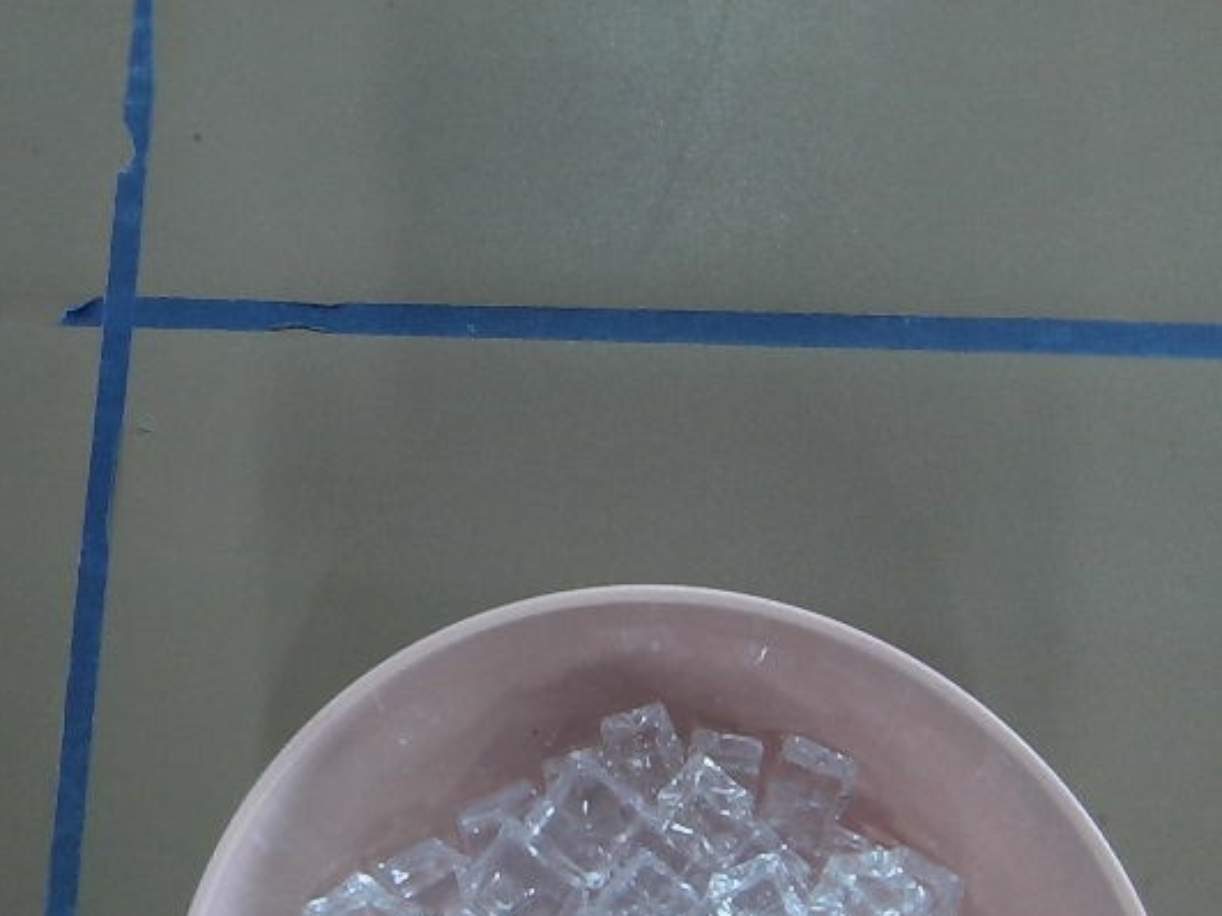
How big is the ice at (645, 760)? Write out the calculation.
Real size ~ 2.3 cm
Endpoints: (629, 712), (656, 793)
Size in pixels = sqrt((656 - 629)**2 + (793 - 712)**2) = 85 px
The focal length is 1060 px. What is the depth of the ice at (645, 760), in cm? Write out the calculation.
Distance from the camera = focal length * real size / size in pixels = 1060 * 2.3 / 85 = 28.7 cm
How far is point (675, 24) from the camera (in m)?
0.33
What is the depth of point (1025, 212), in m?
0.32
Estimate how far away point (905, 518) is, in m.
0.31
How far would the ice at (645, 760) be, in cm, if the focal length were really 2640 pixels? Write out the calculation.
Distance from the camera = focal length * real size / size in pixels = 2640 * 2.3 / 85 = 71.4 cm
